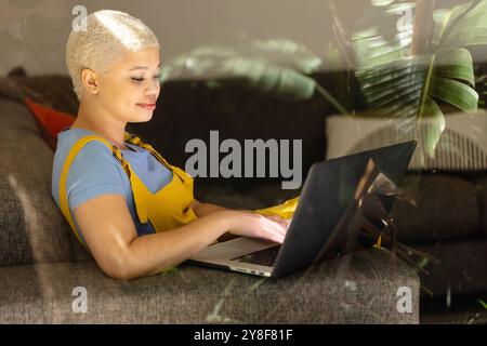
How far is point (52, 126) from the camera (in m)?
2.98
